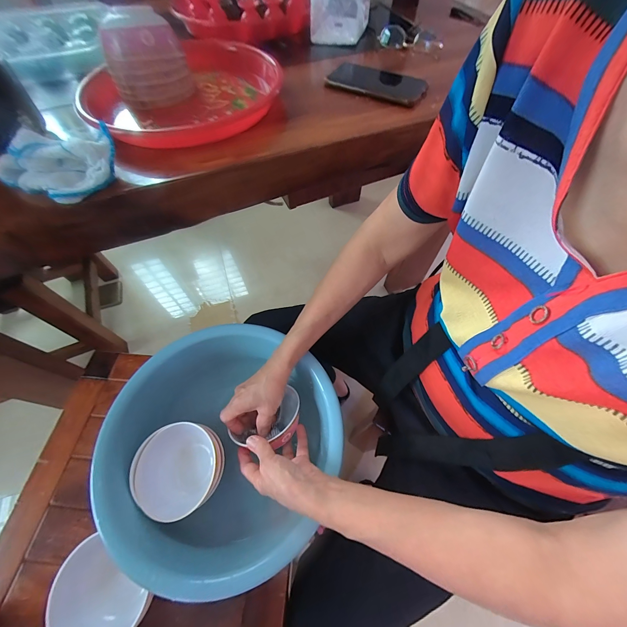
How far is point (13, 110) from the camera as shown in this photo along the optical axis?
344 millimetres

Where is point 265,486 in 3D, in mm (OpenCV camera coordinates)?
(-56, 203, 321)

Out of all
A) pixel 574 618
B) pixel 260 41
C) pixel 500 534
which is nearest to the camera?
pixel 574 618

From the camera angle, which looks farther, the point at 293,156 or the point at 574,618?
the point at 293,156

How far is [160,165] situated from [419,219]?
1.085 feet

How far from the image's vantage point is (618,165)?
6.18 inches

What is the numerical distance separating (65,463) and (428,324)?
613 millimetres

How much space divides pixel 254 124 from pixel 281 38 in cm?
34.1

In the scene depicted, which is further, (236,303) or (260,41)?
(236,303)

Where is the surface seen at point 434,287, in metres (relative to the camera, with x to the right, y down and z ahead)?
(0.168, -0.036, 0.380)

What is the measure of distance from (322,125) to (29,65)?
0.523 metres

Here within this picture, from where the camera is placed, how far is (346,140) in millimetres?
380

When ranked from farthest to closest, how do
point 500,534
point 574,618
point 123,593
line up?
point 123,593, point 500,534, point 574,618

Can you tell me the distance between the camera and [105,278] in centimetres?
118.6

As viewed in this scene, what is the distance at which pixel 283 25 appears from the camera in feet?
1.920

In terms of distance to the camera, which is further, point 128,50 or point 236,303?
point 236,303

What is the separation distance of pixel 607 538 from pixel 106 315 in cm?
140.9

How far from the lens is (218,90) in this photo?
1.492ft

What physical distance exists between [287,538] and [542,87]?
0.461m

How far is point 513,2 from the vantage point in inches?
7.12

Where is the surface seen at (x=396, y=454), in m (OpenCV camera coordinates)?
(0.127, 0.217, 0.420)

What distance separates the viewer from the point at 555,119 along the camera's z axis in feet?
0.591

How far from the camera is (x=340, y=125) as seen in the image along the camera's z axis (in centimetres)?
39.5
